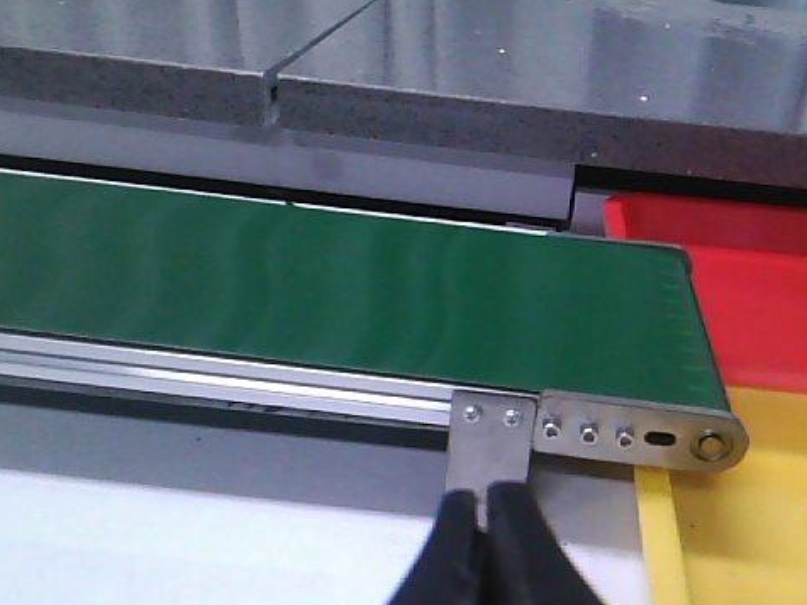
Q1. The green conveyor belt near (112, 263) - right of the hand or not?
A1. no

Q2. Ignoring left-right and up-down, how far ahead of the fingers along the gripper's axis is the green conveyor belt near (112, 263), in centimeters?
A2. 27.0cm

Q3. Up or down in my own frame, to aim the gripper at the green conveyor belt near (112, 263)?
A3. down

